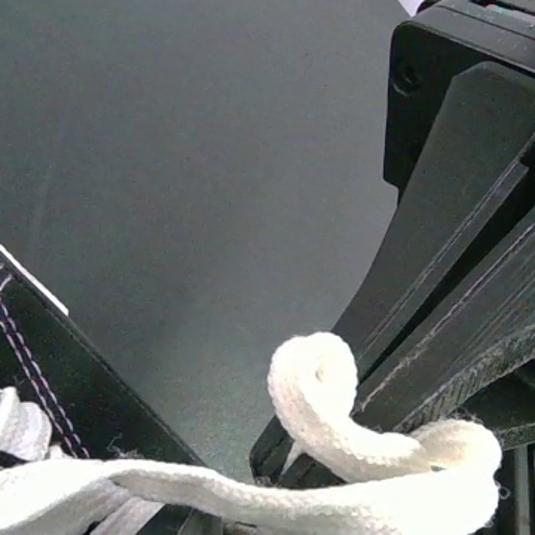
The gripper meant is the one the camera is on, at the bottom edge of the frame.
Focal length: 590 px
Say whether the shoe near [17, 517] is left of the gripper.
(A) Yes (B) No
A
